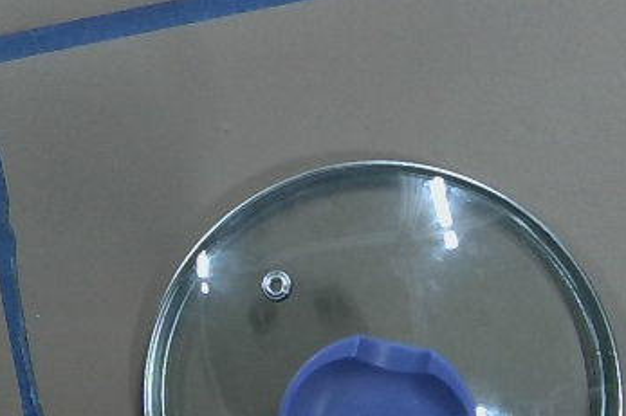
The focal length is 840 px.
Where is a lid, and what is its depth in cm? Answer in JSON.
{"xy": [383, 400], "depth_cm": 26.7}
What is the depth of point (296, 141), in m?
0.314
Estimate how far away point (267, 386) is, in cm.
31.6
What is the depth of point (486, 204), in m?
0.310
